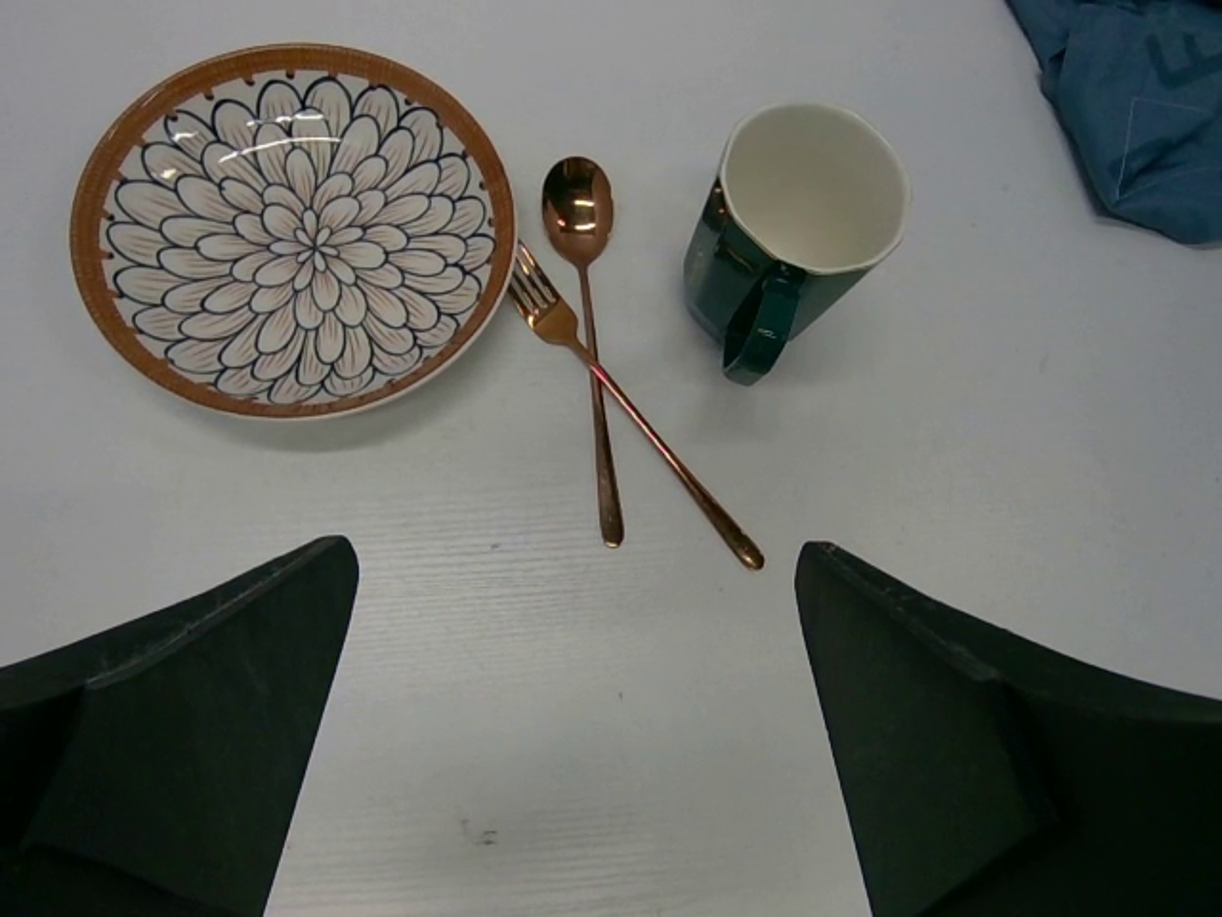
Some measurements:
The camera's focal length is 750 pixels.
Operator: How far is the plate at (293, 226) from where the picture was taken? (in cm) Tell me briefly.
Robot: From the lens, the plate at (293, 226) is about 38.9 centimeters away.
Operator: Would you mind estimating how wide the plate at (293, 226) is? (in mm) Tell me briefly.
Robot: Edge to edge, the plate at (293, 226) spans 204 millimeters.
